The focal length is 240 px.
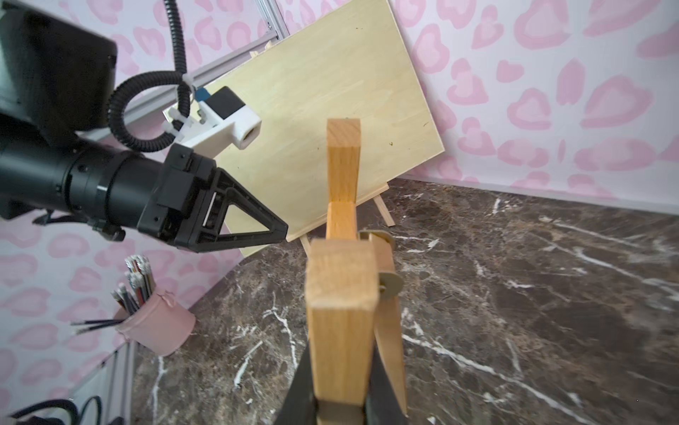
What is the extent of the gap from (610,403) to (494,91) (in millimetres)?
391

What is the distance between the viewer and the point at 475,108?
428 mm

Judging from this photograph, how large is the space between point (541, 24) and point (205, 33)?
2.165ft

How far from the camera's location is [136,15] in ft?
1.622

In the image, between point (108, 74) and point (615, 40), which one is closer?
point (108, 74)

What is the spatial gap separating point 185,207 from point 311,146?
0.311 metres

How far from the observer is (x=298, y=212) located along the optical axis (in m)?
0.470

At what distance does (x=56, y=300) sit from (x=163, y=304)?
250mm

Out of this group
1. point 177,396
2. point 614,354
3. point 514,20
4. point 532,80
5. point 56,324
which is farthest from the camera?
point 56,324

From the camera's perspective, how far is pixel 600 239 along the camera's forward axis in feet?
1.015

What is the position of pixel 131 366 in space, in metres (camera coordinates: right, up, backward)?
(-0.450, -0.311, -0.517)

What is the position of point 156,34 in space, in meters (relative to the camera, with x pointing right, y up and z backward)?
(-0.395, 0.363, -0.517)

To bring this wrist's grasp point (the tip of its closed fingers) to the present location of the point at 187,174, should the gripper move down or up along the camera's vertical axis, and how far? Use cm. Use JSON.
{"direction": "up", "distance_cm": 7.7}

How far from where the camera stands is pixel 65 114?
0.506 ft

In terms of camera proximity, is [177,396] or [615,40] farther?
[177,396]

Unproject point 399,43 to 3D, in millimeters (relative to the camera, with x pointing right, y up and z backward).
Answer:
(114, 286, -428)

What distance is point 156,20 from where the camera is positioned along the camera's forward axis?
20.21 inches

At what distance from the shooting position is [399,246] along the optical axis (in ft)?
1.467

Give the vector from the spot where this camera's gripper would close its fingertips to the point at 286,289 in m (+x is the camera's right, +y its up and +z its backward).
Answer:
(-0.105, -0.095, -0.394)

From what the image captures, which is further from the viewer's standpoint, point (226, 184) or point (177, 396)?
point (177, 396)

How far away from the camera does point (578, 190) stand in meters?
0.387

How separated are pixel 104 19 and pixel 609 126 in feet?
2.888

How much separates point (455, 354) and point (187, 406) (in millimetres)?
423

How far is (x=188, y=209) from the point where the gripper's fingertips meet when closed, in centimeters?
14.6

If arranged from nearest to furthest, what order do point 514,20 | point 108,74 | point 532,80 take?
point 108,74 → point 514,20 → point 532,80

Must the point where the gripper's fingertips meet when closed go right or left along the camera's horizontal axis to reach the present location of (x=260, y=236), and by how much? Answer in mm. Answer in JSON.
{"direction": "left", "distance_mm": 68}

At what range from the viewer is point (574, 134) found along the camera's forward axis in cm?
35.1
